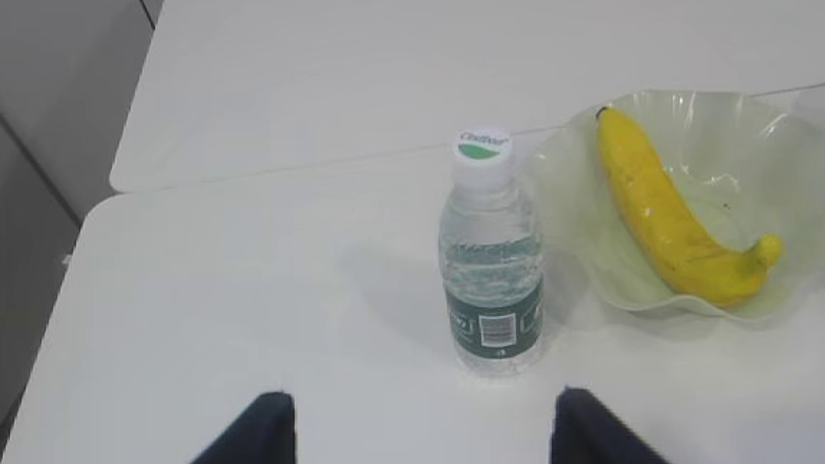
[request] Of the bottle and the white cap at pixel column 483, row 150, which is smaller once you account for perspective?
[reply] The white cap.
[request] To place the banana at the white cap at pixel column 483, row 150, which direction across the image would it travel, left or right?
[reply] Left.
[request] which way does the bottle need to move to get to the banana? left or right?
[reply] Right.
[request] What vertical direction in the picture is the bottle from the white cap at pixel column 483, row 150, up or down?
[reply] Down.
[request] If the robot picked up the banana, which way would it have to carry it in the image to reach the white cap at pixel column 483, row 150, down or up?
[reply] Up.
